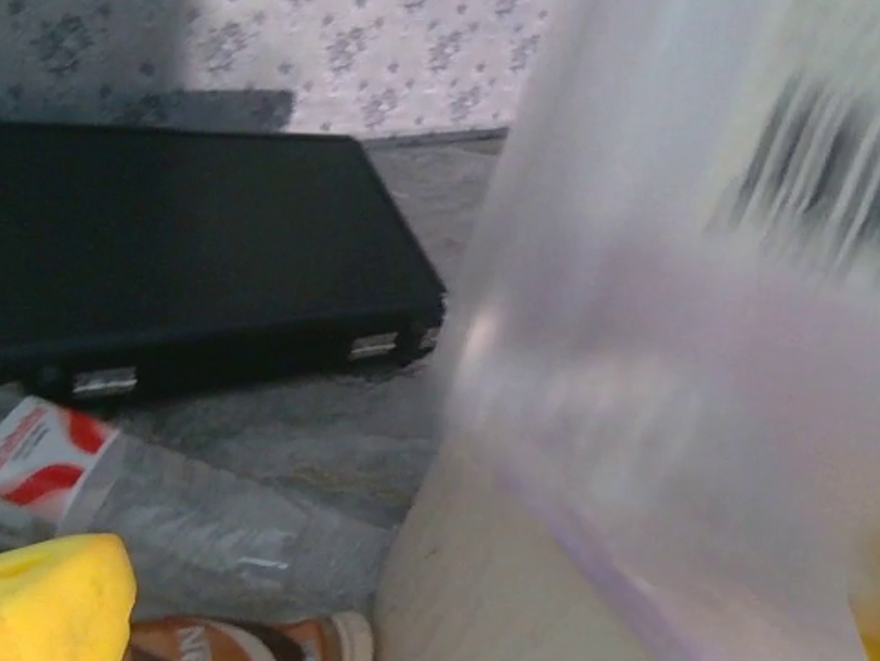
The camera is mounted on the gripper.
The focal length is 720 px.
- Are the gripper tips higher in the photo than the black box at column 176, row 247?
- No.
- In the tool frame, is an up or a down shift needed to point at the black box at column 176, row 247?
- Down.
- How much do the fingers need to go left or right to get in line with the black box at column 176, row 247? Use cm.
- 19.6 cm left.
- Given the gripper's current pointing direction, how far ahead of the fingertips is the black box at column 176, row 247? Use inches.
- 13.9 in.
